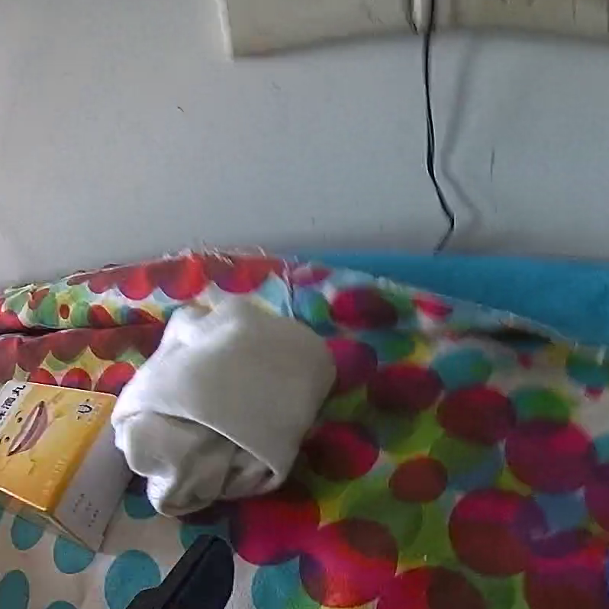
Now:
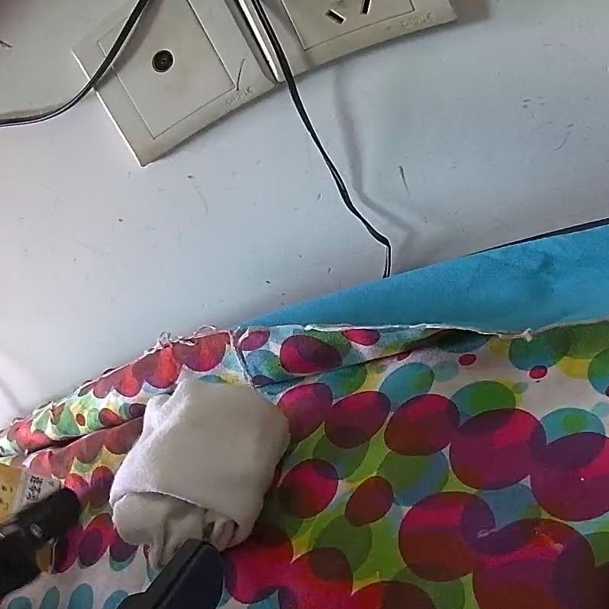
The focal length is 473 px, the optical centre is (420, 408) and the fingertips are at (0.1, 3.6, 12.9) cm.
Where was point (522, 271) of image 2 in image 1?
[582, 291]
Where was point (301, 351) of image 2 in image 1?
[358, 303]
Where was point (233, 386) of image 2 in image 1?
[279, 320]
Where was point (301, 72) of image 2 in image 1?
[441, 27]
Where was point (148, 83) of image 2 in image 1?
out of view
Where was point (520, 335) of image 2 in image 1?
[595, 353]
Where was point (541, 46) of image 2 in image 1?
out of view
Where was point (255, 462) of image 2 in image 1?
[304, 411]
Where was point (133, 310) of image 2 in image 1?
[155, 207]
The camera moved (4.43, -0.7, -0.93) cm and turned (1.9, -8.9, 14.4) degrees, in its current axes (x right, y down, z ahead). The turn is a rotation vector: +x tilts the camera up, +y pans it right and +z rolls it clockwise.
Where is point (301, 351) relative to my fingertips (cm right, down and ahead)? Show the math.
Match in image 1: (358, 303)
Lens distortion: small
With the camera's turn undone = (358, 303) rotated by (-1.9, 8.9, -14.4) degrees = (409, 330)
Disparity in x = 409 − 301 = 108 px
Pixels from centre = 409 − 420 = -11 px
Depth = (focal length × move right − pixels from centre × move ahead) / disparity = (473 × 4.43 − (-11) × (-0.93)) / 108 = (2095.39 − 10.23) / 108 = 2085.16 / 108 = 19.3 cm
Right of the camera = (x − centre x) × depth / focal length = (301 − 420) × 19.3 / 473 = -4.9 cm
Down from the camera = (y − centre y) × depth / focal length = (351 − 408) × 19.3 / 473 = -2.3 cm
Offset = (right, down, depth) − fingertips = (-4.9, -2.3, 19.3) − (0.1, 3.6, 12.9) = (-5.0, -5.9, 6.4) cm
Between the fingers? no
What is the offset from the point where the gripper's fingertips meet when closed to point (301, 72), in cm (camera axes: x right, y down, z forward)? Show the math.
Match in image 1: (441, 27)
Lens distortion: too large to triangulate
Estimated depth ≈ 16.1 cm
Right of the camera ≈ -5.1 cm
Down from the camera ≈ -14.5 cm
Offset = (right, down, depth) − fingertips = (-5.1, -14.5, 16.1) − (0.1, 3.6, 12.9) = (-5.2, -18.1, 3.2) cm
Between the fingers? no
